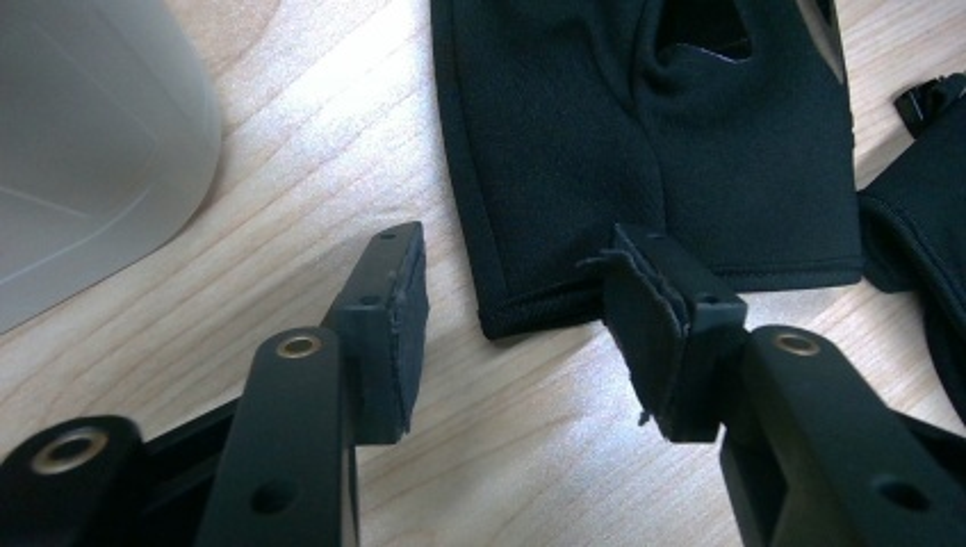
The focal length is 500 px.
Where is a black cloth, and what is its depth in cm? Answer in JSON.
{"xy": [648, 115], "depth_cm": 10.6}
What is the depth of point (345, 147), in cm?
11.1
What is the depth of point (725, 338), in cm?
7.2
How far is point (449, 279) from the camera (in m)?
0.110
